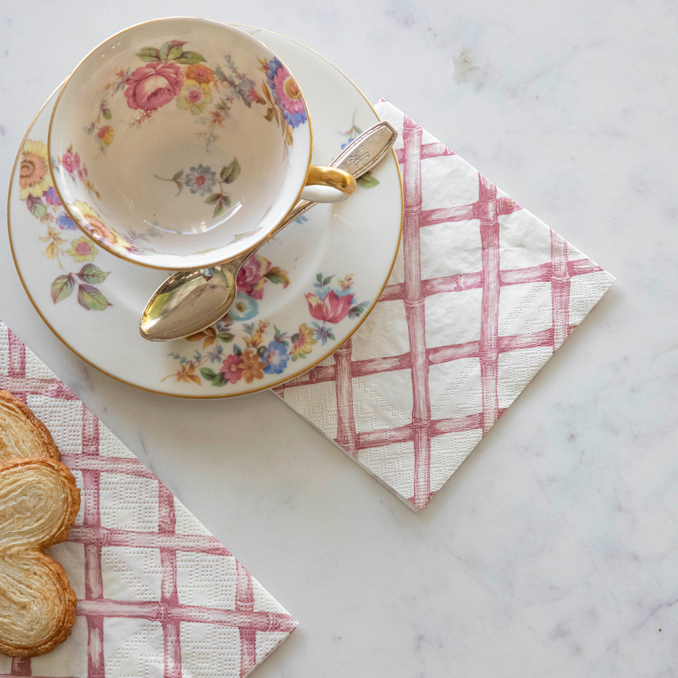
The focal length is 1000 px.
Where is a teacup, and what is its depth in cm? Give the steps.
Location: (183, 145)
Endpoints: (50, 134), (354, 180)
Size in the image = sqrt((354 - 50)**2 + (180 - 134)**2) = 307 px
Physical size ~ 11.4 cm
Depth = focal length * physical size / size in the image = 1000 * 11.4 / 307 = 37.1 cm
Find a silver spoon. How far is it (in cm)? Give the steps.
Location: (218, 282)
Endpoints: (143, 337), (393, 129)
Size in the image = sqrt((393 - 143)**2 + (337 - 129)**2) = 325 px
Physical size ~ 12.6 cm
Depth = focal length * physical size / size in the image = 1000 * 12.6 / 325 = 38.8 cm
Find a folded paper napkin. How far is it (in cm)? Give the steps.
Location: (447, 323)
Endpoints: (379, 479), (505, 197)
Size in the image = sqrt((505 - 379)**2 + (479 - 197)**2) = 309 px
Physical size ~ 12.9 cm
Depth = focal length * physical size / size in the image = 1000 * 12.9 / 309 = 41.7 cm
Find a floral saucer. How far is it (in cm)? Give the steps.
Location: (270, 283)
Endpoints: (37, 310), (400, 221)
Size in the image = sqrt((400 - 37)**2 + (310 - 221)**2) = 374 px
Physical size ~ 14.9 cm
Depth = focal length * physical size / size in the image = 1000 * 14.9 / 374 = 39.8 cm
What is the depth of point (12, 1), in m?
0.428
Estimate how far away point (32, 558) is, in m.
0.395
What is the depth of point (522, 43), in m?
0.441
